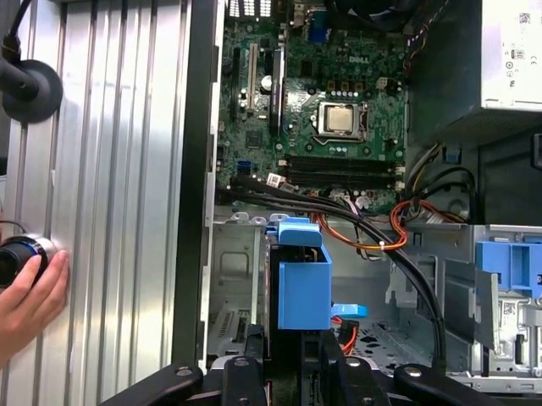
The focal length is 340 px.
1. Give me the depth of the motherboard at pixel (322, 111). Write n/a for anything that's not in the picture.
Approx. 42.8 centimeters.
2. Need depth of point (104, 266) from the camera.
Approx. 43.2 centimeters.
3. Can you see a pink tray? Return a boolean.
False
